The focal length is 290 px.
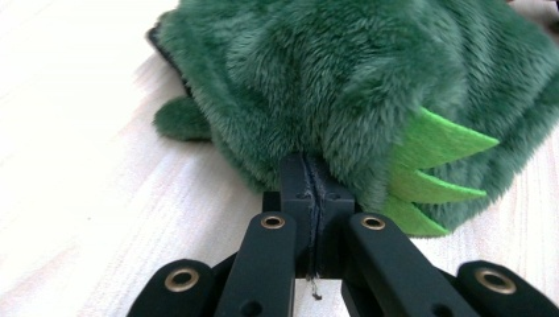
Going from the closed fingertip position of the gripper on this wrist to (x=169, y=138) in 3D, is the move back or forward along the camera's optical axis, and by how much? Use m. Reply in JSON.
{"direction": "forward", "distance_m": 0.030}

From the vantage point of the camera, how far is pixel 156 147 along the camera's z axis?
0.140m

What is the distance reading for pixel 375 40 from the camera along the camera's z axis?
94mm

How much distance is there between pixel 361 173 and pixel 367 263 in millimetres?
29

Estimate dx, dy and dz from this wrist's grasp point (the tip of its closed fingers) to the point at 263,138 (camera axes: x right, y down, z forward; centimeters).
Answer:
(-1.6, -1.6, 0.3)

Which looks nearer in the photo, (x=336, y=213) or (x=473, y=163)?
(x=336, y=213)

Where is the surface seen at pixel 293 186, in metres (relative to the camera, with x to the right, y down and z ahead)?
(0.004, 0.008, 0.082)

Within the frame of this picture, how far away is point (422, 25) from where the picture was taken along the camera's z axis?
0.309 ft

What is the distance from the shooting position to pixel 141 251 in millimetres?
115

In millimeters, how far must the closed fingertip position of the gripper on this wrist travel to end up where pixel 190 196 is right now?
53

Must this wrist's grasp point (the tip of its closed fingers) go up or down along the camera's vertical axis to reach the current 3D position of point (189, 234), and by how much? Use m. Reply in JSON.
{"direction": "down", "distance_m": 0.024}

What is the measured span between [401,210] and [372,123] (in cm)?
3.0

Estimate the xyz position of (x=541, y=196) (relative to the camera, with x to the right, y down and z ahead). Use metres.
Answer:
(0.142, 0.020, 0.155)

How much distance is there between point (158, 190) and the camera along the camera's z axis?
0.128 m

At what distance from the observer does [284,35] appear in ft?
0.341

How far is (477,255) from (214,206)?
0.408 ft

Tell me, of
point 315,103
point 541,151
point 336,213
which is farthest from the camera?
point 541,151

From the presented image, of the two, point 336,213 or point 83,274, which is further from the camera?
point 83,274

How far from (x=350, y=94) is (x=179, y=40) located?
0.238 feet

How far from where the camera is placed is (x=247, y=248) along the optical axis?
0.062m

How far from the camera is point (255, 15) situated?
0.113 m

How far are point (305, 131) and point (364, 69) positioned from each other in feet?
0.093

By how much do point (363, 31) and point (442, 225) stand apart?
7.0 centimetres

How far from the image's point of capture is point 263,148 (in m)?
0.112

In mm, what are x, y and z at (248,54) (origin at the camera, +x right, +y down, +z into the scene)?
(-12, -41, 112)

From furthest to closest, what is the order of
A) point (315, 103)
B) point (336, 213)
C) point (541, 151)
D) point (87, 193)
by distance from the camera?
point (541, 151), point (87, 193), point (315, 103), point (336, 213)

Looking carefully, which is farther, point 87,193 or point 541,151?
point 541,151
